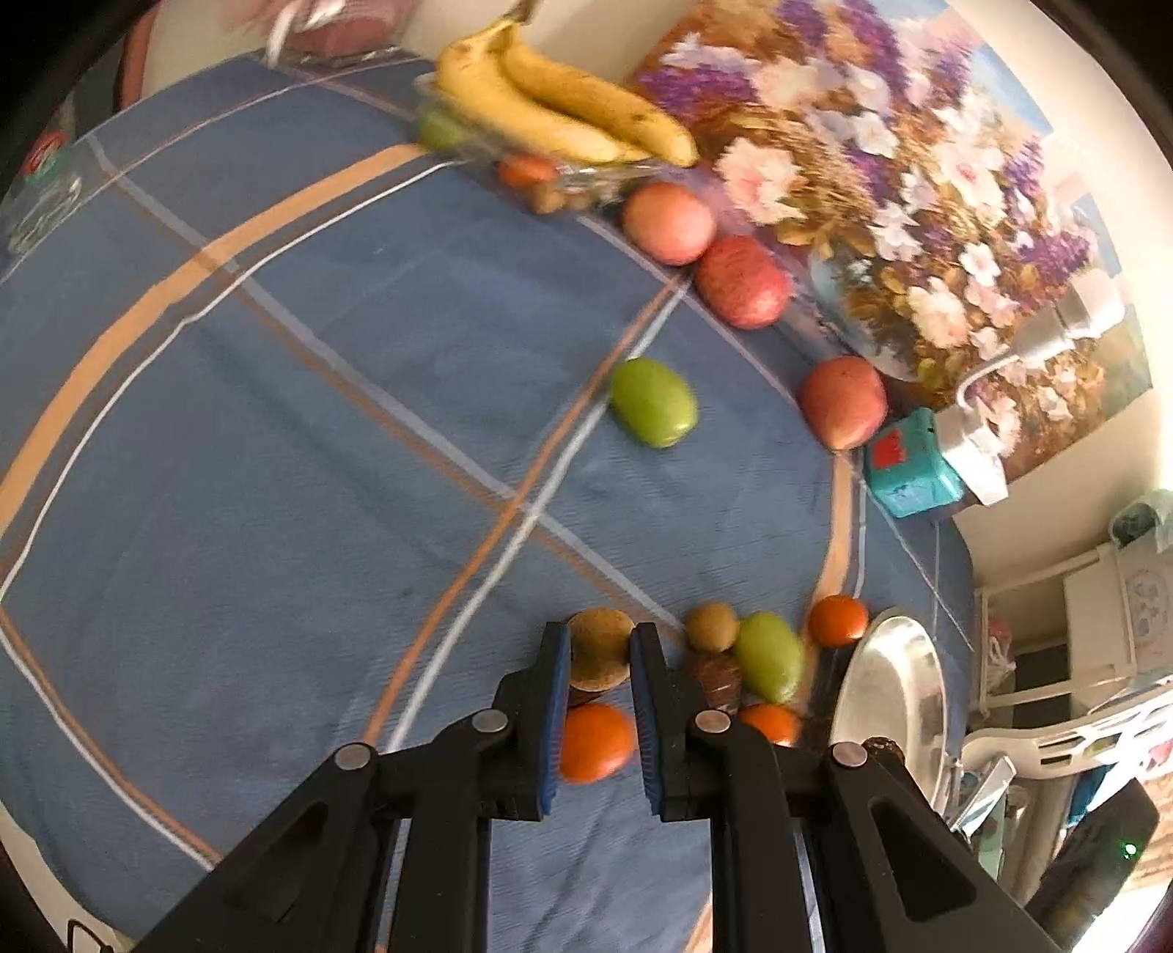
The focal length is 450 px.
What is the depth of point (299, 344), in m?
0.162
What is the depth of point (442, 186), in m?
0.229
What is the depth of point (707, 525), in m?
0.245
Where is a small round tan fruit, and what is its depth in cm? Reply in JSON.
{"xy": [710, 627], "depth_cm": 20.7}
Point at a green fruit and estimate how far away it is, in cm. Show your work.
Location: (653, 402)
Edges: (619, 368), (685, 434)
Span in pixels = sqrt((685 - 619)^2 + (434 - 368)^2) = 93 px
Physical span: about 4.8 cm
Depth = focal length * physical span / span in pixels = 450 * 4.8 / 93 = 23.2 cm
